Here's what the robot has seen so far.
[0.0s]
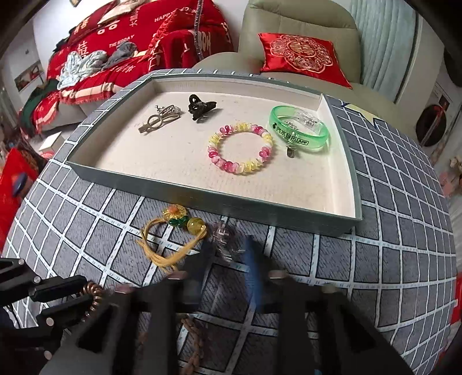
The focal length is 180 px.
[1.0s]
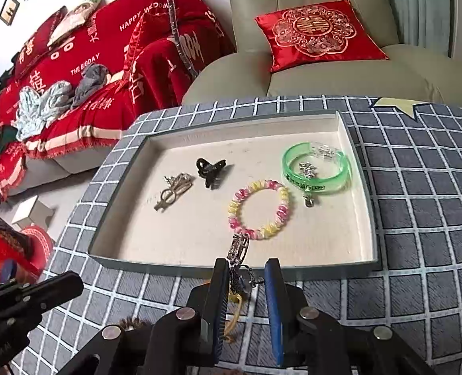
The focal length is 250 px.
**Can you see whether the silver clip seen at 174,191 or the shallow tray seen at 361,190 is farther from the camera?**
the silver clip

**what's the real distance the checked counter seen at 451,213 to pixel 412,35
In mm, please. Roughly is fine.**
1106 millimetres

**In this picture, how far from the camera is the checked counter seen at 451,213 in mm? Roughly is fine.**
183 millimetres

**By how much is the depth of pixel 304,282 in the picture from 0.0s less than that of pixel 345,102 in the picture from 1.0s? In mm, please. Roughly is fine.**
244 millimetres

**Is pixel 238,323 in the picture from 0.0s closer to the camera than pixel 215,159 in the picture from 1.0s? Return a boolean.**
true

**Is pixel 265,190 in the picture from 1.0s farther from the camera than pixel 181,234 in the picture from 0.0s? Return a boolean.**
true

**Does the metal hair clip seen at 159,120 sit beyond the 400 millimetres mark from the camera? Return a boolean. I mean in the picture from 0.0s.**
false

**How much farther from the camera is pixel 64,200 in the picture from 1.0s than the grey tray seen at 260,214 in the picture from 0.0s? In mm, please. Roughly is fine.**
1296 millimetres

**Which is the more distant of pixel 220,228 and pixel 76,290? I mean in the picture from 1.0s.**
pixel 220,228

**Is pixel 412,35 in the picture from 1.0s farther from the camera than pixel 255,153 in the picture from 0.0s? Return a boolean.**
true

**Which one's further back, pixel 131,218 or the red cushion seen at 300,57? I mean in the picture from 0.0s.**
the red cushion seen at 300,57

